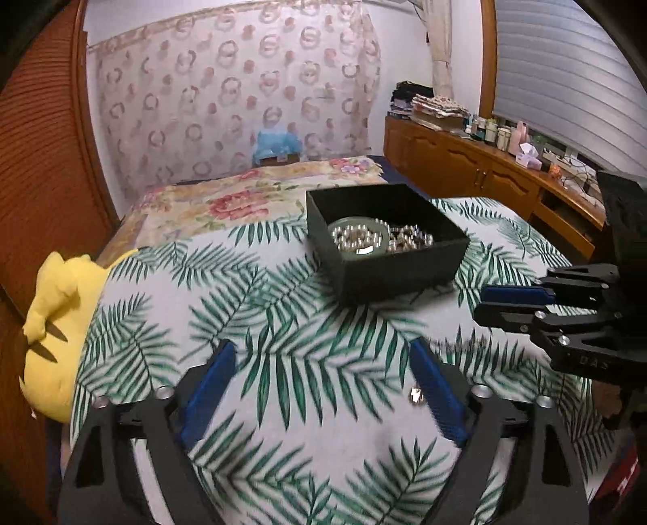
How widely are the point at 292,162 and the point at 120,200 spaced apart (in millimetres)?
1574

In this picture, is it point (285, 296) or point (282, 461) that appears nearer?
point (282, 461)

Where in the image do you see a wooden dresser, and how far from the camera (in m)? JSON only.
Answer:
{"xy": [485, 170], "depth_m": 1.119}

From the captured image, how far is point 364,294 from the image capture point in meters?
0.207

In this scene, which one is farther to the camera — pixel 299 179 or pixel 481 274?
pixel 299 179

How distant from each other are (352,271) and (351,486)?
0.497 feet

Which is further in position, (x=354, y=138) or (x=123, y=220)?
(x=354, y=138)

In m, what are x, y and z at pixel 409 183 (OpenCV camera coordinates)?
(0.453, -0.478, 1.192)

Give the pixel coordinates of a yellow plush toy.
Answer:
(57, 323)

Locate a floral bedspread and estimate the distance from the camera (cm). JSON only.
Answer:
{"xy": [227, 202], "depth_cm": 102.6}

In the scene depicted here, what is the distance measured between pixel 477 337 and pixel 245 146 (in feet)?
6.711

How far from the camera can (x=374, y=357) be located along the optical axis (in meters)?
0.181

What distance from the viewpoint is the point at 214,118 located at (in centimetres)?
149.8

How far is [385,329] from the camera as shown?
200 millimetres

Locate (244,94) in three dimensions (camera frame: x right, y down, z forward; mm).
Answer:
(-602, -1372, 1458)

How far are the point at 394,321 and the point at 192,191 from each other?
1273 millimetres

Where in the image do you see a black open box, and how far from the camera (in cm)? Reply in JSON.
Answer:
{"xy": [398, 259], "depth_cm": 18.8}

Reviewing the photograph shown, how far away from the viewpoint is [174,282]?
24.0 centimetres

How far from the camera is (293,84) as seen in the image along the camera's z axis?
1515 mm

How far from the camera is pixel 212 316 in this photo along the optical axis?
0.209 metres

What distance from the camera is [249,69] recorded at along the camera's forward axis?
4.358 ft
